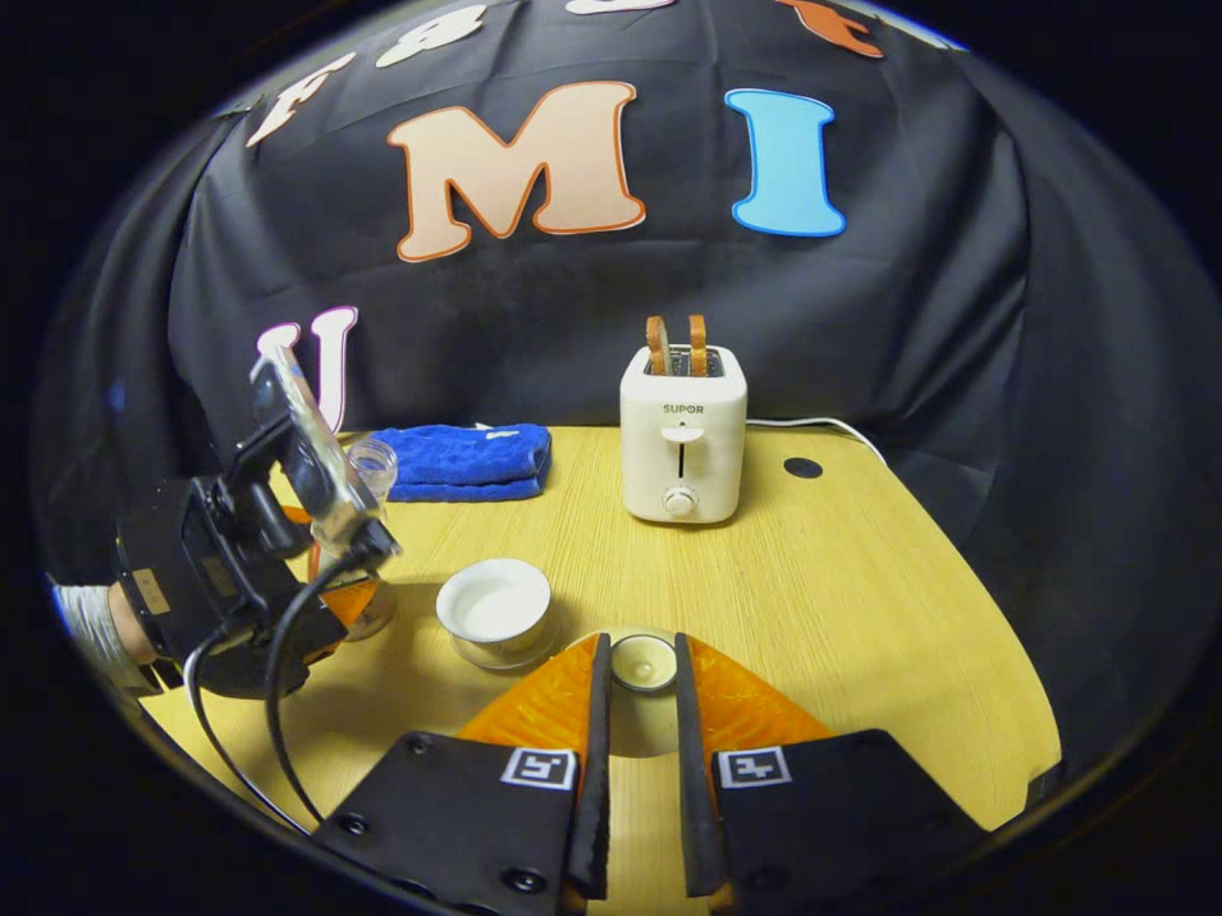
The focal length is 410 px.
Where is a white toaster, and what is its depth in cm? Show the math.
Pixel: (678, 408)
Endpoints: (621, 434), (744, 434)
Apparent span = 744 - 621 = 123 px
Real span ≈ 12.2 cm
Distance from the camera = focal length * real span / apparent span = 410 * 12.2 / 123 = 40.7 cm
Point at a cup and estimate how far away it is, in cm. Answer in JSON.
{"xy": [497, 623], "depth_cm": 27.1}
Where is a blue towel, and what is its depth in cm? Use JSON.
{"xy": [463, 463], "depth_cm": 52.6}
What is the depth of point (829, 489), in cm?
51.1
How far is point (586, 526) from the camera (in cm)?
46.3
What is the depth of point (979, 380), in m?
0.537
